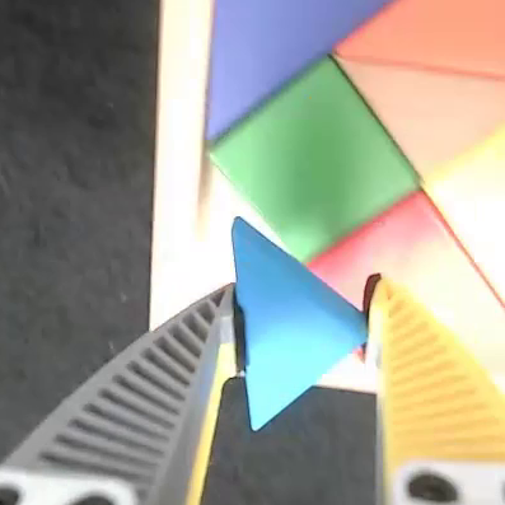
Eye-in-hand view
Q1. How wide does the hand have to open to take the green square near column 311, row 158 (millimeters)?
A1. ~38 mm

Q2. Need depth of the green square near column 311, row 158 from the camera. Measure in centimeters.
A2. ~14.2 cm

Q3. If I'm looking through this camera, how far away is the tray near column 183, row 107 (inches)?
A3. ~5.5 in

